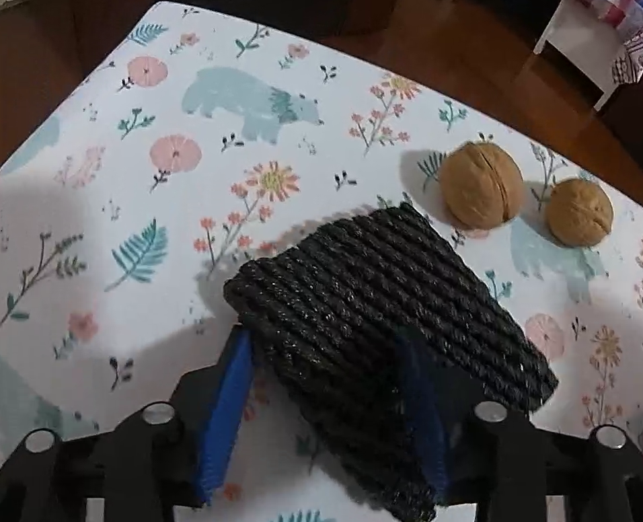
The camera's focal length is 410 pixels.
The distance between the lens and point x=560, y=324 is sixteen centimetres.
distance from point x=543, y=200 to point x=298, y=334 is roughly fifteen centimetres
Comparing point x=298, y=334 and point x=543, y=200, the smaller distance from the camera belongs to point x=298, y=334.
Taking depth into account, point x=560, y=324 and point x=371, y=259 are ten centimetres apart.
In this image, the depth of point x=371, y=259 is roughly thirteen centimetres.
Measured point to point, point x=79, y=99 and point x=290, y=473 are eighteen centimetres apart.
